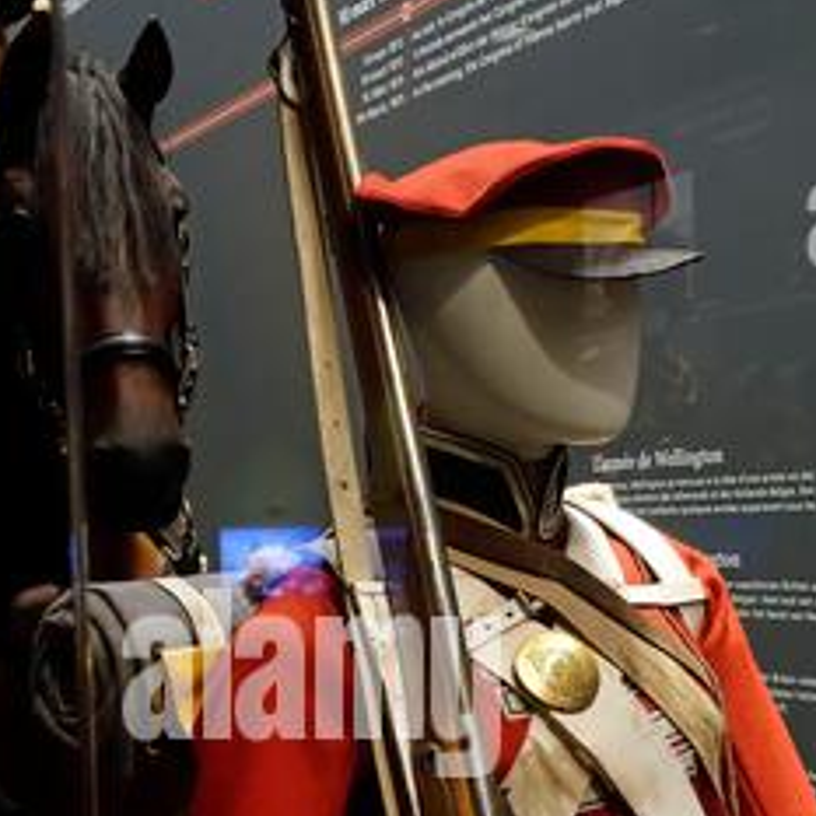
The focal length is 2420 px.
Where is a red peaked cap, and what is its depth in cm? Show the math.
Pixel: (527, 180)
Endpoints: (358, 190), (667, 169)
Size in the image = √((667 − 358)² + (190 − 169)²) = 310 px
Actual size ≈ 24.9 cm
Distance = focal length × actual size / size in the image = 2420 × 24.9 / 310 = 194.4 cm
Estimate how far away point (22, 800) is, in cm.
207.7
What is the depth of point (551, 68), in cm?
251.6
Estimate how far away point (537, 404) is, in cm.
197.8
